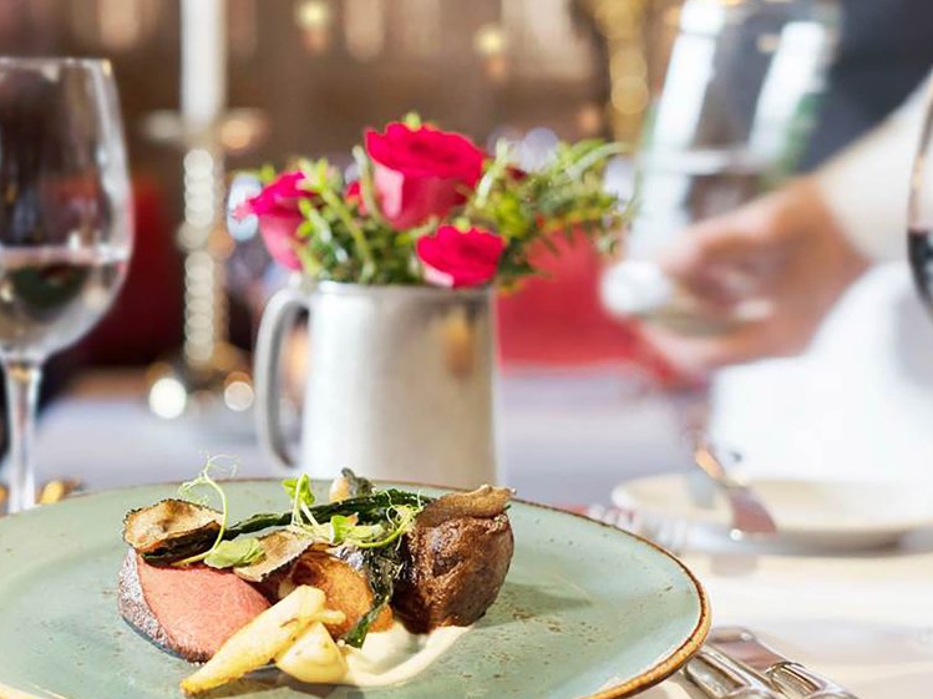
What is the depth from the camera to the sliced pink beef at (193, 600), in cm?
56.3
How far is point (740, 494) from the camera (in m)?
0.877
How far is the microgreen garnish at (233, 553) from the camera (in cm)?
56.9
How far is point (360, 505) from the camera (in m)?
0.615
